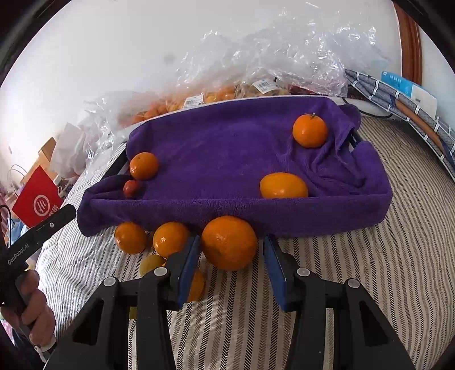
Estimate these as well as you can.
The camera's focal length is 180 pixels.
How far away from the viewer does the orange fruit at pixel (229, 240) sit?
approximately 104mm
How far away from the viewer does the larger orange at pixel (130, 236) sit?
approximately 137mm
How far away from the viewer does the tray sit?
approximately 222mm
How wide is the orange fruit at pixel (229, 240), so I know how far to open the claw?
approximately 37mm
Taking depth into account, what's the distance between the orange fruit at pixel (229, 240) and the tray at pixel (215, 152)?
approximately 145mm
